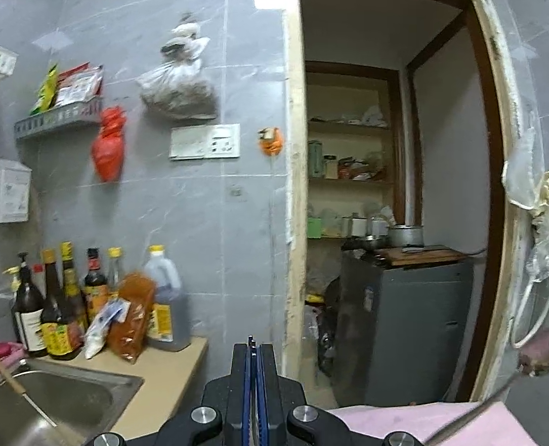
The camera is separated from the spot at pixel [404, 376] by 1158 millimeters.
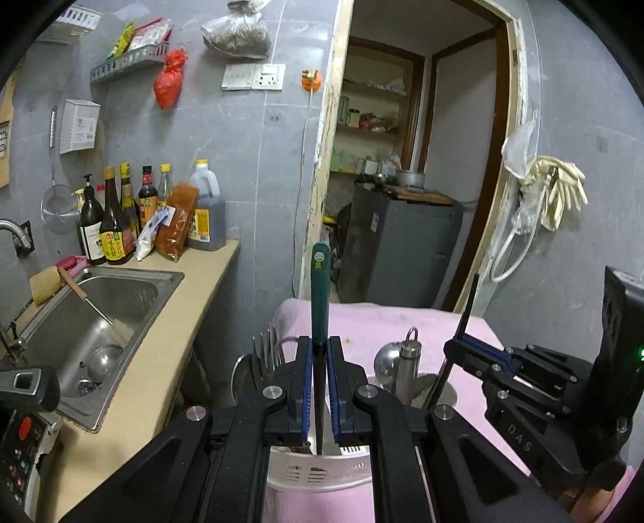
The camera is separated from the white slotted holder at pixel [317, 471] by 158 millimeters.
